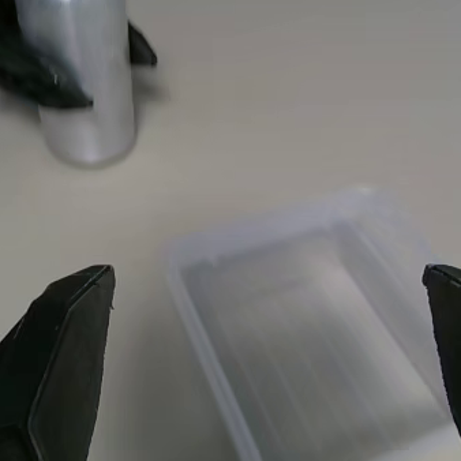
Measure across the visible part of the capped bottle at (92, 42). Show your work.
True size ~ 4.7 cm
Edges: (37, 48), (128, 39)
Apparent size = sqrt((128 - 37)**2 + (48 - 39)**2) = 91 px
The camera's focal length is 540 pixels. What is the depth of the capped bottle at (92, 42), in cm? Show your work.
Distance = focal length * true size / apparent size = 540 * 4.7 / 91 = 27.9 cm
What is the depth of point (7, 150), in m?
0.318
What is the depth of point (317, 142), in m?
0.330
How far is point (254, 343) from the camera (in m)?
0.234
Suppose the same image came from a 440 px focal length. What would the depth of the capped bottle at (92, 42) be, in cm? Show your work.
Distance = focal length * true size / apparent size = 440 * 4.7 / 91 = 22.7 cm
